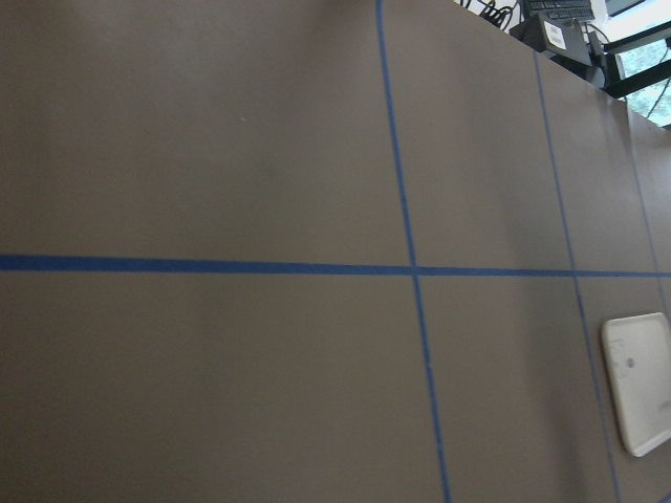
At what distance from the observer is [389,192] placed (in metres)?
0.545

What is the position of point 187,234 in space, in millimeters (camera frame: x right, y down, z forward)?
(-117, -15, 385)

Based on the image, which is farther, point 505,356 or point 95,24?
point 505,356

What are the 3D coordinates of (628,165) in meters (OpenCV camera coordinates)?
(0.637, -0.193, 1.056)

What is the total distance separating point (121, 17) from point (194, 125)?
9.7cm

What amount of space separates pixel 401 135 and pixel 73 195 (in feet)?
1.204

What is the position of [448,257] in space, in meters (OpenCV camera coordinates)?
(0.137, 0.004, 0.591)

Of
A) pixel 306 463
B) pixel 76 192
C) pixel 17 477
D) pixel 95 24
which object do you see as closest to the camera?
pixel 17 477

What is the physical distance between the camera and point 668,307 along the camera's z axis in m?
1.050

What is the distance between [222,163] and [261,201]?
0.047 metres

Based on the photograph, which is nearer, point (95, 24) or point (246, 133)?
point (95, 24)

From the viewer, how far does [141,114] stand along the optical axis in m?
0.377

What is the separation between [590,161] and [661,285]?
1.137ft

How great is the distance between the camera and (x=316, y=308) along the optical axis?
0.451 meters

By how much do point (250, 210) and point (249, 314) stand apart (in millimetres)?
91

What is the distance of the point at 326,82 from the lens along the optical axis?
51.3 centimetres

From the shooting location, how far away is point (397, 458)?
0.480 metres

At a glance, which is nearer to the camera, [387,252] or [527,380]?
[387,252]

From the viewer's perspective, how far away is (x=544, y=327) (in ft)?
2.318

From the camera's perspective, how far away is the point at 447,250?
0.592 metres

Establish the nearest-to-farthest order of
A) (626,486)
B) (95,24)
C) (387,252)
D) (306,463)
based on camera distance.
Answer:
(95,24), (306,463), (387,252), (626,486)

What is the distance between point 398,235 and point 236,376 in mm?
245

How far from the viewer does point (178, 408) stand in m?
0.356
